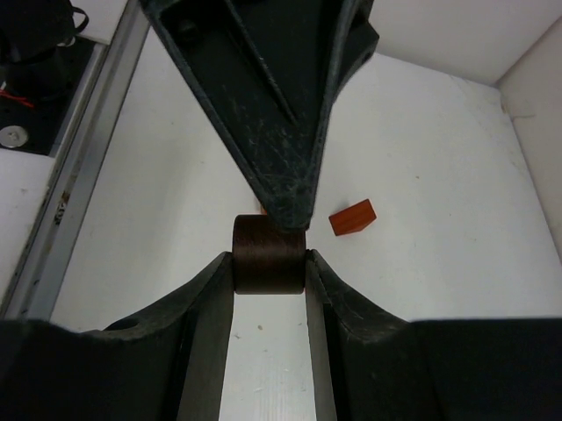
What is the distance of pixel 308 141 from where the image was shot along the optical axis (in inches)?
4.59

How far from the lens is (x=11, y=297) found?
32.9cm

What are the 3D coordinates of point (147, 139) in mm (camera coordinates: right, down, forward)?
(-173, -95, 444)

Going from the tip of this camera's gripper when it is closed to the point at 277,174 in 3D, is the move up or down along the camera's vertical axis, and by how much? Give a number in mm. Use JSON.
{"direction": "up", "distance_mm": 32}

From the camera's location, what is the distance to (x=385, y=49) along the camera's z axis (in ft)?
2.252

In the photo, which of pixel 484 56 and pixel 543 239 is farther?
pixel 484 56

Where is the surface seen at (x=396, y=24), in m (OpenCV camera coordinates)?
(0.212, -0.353, 0.642)

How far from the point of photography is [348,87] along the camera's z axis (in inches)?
23.49

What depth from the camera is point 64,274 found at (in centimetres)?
35.0

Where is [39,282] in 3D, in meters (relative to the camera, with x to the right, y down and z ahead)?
(-0.242, 0.070, 0.341)

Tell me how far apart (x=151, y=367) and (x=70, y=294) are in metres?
0.347

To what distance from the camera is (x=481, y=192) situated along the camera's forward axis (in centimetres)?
57.3

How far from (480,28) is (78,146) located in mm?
709

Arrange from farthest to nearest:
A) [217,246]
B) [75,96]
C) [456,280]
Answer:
[456,280], [75,96], [217,246]

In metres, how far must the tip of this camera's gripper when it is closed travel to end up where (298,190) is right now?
0.043

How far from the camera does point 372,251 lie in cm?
46.2

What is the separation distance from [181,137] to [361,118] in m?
0.291

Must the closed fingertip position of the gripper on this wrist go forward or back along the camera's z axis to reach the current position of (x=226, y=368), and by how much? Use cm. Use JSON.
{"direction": "forward", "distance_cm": 20.2}

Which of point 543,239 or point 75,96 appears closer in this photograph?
point 75,96

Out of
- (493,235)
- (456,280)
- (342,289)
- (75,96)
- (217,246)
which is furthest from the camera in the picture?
(493,235)

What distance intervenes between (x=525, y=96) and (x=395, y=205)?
0.411 meters

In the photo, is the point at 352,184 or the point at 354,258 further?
the point at 352,184

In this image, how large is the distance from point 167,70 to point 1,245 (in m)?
0.311

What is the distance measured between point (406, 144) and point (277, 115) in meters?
0.507

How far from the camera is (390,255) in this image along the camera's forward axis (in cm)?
46.6

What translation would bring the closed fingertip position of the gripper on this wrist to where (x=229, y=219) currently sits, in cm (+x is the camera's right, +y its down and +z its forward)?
(-6.0, -1.1, 27.7)

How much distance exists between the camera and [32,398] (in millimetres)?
36
